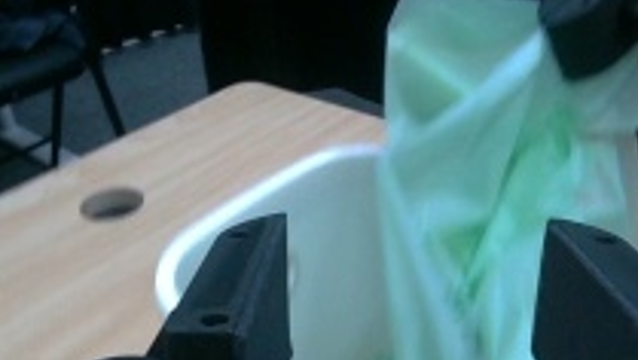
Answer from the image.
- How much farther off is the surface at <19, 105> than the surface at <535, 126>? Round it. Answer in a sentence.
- The distance from the camera to the surface at <19, 105> exceeds that to the surface at <535, 126> by 1.90 m.
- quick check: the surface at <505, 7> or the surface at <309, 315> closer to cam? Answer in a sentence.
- Of the surface at <505, 7> and the surface at <309, 315>, nearest the camera position is the surface at <505, 7>.
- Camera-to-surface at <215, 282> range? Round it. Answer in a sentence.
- The surface at <215, 282> sits 0.08 m from the camera.
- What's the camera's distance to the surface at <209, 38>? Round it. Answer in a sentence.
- Along the camera's viewing axis, the surface at <209, 38> is 1.66 m out.
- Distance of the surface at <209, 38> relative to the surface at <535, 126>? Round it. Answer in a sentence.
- The distance of the surface at <535, 126> from the surface at <209, 38> is about 1.55 m.
